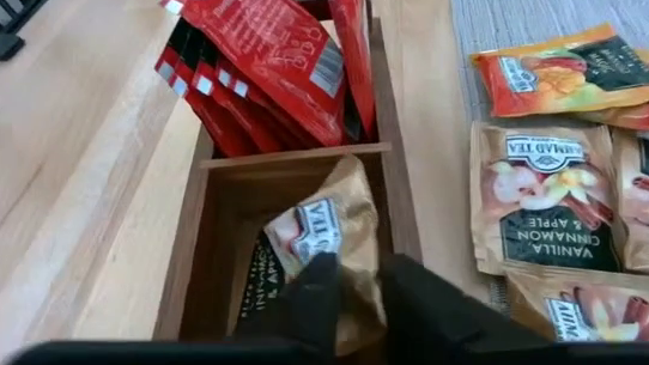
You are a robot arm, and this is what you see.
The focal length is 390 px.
- distance camera to pixel (153, 152): 22.1 cm.
- true distance pixel (293, 61) to pixel (65, 61): 25.1 cm.
- real distance pixel (153, 152) to pixel (83, 108): 8.1 cm.
- pixel (52, 300) distance to camera: 17.2 cm.
